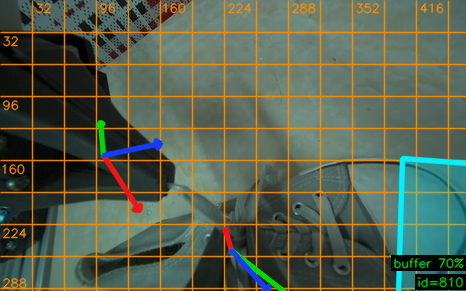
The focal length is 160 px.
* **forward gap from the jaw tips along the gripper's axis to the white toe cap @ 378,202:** 13 mm
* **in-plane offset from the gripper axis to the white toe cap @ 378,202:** 89 mm to the right and 12 mm up
